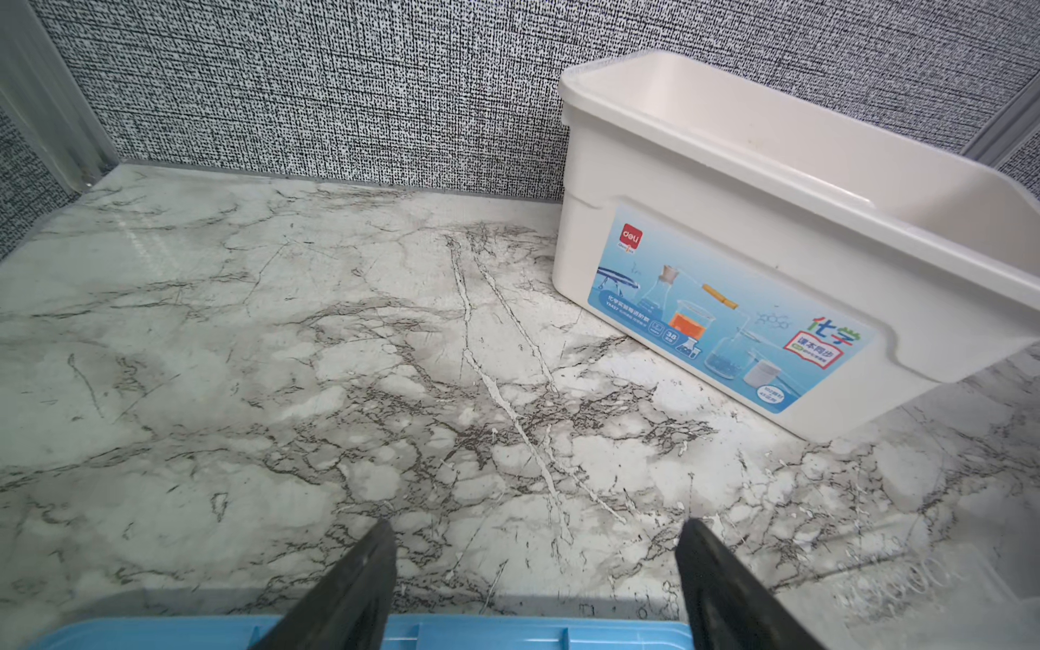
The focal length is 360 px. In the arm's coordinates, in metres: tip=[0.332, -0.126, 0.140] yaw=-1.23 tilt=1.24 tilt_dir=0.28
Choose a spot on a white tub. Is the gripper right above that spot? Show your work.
White tub: pixel (825, 231)
Where the gripper would land: (488, 622)
Error right in the picture ≈ 0.165 m
Error up in the picture ≈ 0.151 m
Picture right, in the arm's axes = (cos(yaw), sin(yaw)) = (cos(-1.23), sin(-1.23)) = (0.334, -0.942)
Picture up, in the arm's axes = (-sin(yaw), cos(yaw)) = (0.942, 0.334)
Move = error right × picture right + error up × picture up = 0.165 × (0.334, -0.942) + 0.151 × (0.942, 0.334) = (0.197, -0.105) m
New position = tip + move = (0.332, -0.126) + (0.197, -0.105) = (0.529, -0.231) m
Length of the move = √(0.197² + (-0.105)²) = 0.223 m
Lined up (within 0.02 m)? 0.223 ≥ 0.02, so no
